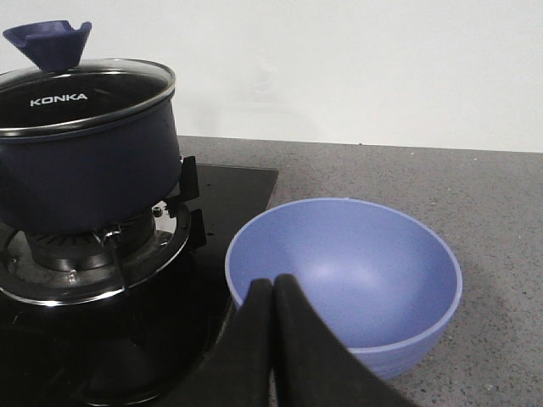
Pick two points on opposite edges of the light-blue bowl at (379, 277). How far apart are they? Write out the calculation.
Real size ≈ 14.7 cm
Edges: (247, 223), (447, 322)
Size in the image = √((447 − 247)² + (322 − 223)²) = 223 px
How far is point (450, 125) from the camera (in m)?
0.576
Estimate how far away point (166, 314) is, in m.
0.326
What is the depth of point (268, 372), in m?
0.073
